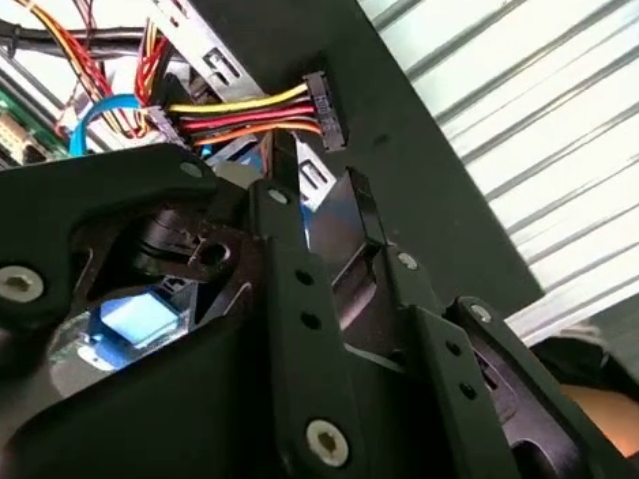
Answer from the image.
<question>How far back from the lens is the black power connector at [315, 113]?</question>
<answer>14.8 centimetres.</answer>
<question>How far does the point at [481, 359] lie from the point of view of this shot?</question>
<answer>11.8 centimetres.</answer>
<question>I want to know how far the point at [181, 161] is from the camera.</question>
<answer>11.0 centimetres.</answer>
<question>how far between the black power connector at [315, 113] and the point at [181, 161]</question>
<answer>5.1 centimetres.</answer>
<question>Determine the additional camera distance of the point at [106, 149] over the point at [59, 206].</question>
<answer>25.3 centimetres.</answer>
<question>Which is the more distant of the point at [121, 313] and the point at [433, 366]?</question>
<answer>The point at [121, 313].</answer>
<question>Report the depth value at the point at [169, 256].</question>
<answer>10.7 centimetres.</answer>
